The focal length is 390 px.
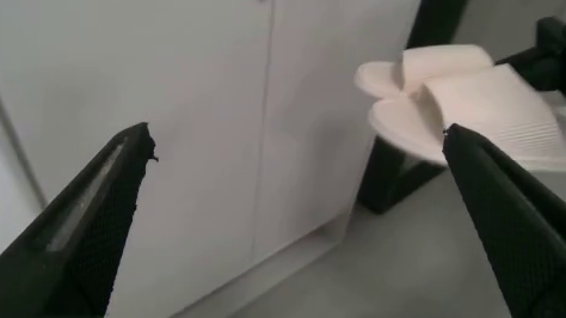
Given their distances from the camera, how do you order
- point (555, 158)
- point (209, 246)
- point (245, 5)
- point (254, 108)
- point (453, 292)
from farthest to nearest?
point (453, 292) > point (209, 246) > point (254, 108) > point (245, 5) > point (555, 158)

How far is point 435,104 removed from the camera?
25.9 cm

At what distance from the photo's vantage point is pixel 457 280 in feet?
2.655

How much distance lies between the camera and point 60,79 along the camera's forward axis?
246 millimetres

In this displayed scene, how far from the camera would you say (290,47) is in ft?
1.248

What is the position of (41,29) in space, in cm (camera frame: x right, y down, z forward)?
(-14.3, -7.6, 22.2)

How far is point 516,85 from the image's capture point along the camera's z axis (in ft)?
0.768

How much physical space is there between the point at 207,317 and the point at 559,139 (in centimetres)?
60.1

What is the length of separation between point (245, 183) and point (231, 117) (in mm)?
104

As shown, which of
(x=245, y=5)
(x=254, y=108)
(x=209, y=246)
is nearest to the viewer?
(x=245, y=5)

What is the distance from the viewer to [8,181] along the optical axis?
25.8 cm

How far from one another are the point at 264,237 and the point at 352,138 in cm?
19.3

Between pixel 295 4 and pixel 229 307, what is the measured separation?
53.3cm

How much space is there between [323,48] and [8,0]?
0.942 ft

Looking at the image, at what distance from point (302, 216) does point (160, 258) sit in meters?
0.255

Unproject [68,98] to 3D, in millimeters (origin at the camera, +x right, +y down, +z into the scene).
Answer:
(-145, -41, 257)

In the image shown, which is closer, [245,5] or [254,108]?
[245,5]

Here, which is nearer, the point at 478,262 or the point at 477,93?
the point at 477,93

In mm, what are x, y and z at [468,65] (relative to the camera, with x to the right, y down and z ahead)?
(123, -63, 263)

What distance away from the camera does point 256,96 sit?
0.383 metres

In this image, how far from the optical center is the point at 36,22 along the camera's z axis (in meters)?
0.219

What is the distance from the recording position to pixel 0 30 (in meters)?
0.208
